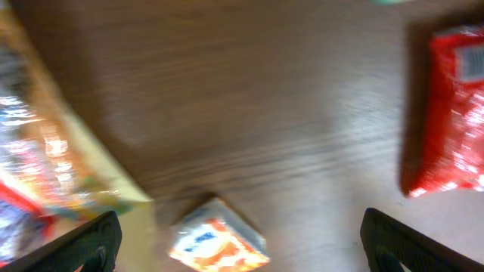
From the hand's current position, the red snack packet seen at (452, 163) is to the right.
To be level with the red snack packet seen at (452, 163), the gripper must still advance 98 mm.
